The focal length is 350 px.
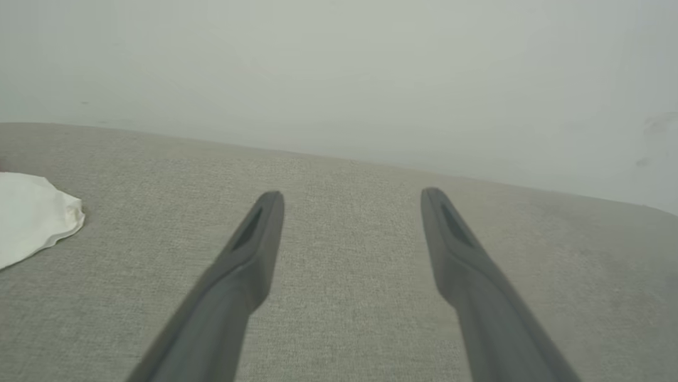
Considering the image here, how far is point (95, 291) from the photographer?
0.772 ft

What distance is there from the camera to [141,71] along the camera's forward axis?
588 mm

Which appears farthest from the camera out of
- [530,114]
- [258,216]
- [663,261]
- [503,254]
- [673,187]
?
[673,187]

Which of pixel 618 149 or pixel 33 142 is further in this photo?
pixel 618 149

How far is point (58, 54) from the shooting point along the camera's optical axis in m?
0.570

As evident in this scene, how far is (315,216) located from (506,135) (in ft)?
1.653

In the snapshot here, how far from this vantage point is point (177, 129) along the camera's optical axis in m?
0.643

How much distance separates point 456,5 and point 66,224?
1.892ft

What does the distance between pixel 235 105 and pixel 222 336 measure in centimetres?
60.1

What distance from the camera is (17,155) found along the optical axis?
351mm

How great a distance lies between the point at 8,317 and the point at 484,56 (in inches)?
25.93

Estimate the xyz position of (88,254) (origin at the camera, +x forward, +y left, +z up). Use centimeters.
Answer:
(25.8, 17.7, -4.5)

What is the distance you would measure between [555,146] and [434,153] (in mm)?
261

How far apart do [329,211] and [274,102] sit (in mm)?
340

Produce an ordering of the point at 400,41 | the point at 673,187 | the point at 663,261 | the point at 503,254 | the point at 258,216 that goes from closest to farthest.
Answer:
1. the point at 258,216
2. the point at 503,254
3. the point at 663,261
4. the point at 400,41
5. the point at 673,187

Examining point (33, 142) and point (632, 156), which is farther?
point (632, 156)

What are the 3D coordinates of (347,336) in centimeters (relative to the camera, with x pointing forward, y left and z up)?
(23.7, -0.6, -9.6)

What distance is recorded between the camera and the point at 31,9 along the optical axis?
0.532 m

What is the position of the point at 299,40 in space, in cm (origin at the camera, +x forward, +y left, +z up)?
(56.3, 6.5, 24.6)

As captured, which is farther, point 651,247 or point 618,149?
point 618,149

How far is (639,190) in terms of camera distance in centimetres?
75.2

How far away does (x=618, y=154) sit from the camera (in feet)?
2.287

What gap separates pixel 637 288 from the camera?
1.090ft
